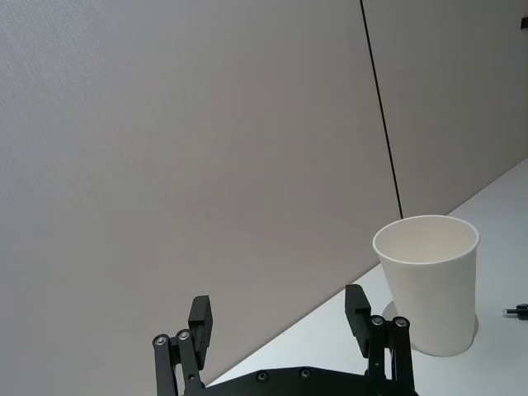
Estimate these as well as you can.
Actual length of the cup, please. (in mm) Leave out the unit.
128
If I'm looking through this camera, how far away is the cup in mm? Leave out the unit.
330
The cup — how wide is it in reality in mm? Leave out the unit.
71
